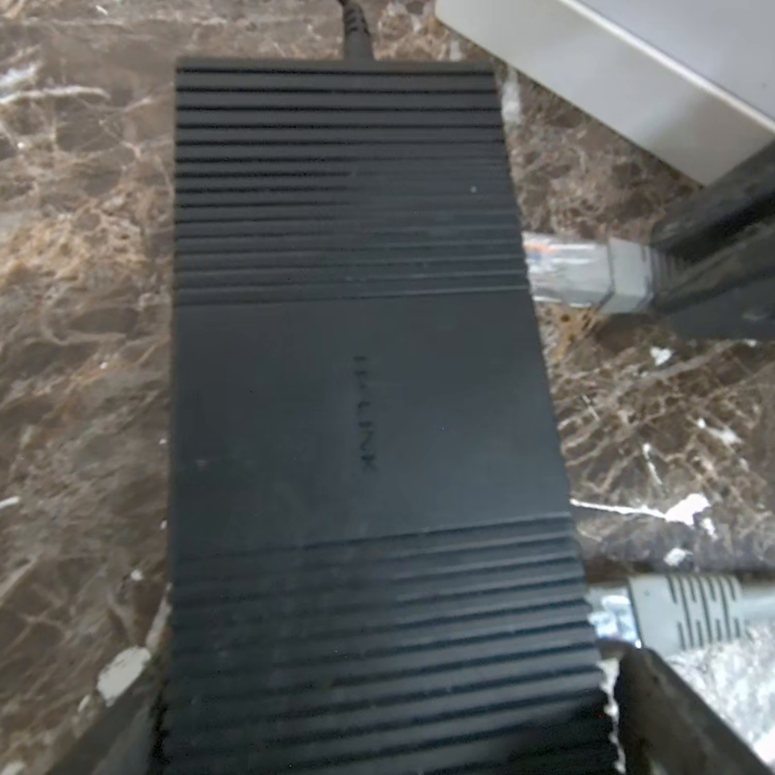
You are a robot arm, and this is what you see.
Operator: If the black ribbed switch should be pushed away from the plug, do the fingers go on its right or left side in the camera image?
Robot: right
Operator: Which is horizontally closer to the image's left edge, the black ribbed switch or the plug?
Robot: the black ribbed switch
